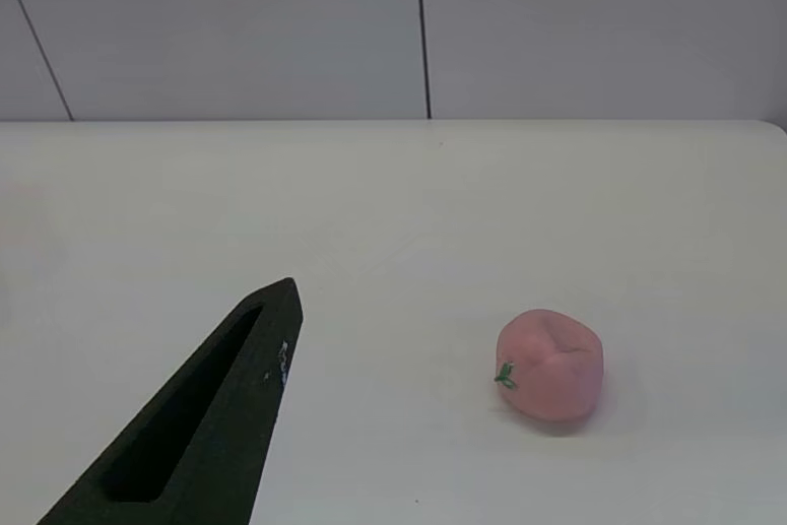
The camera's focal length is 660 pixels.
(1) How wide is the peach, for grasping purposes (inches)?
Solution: 2.1 in
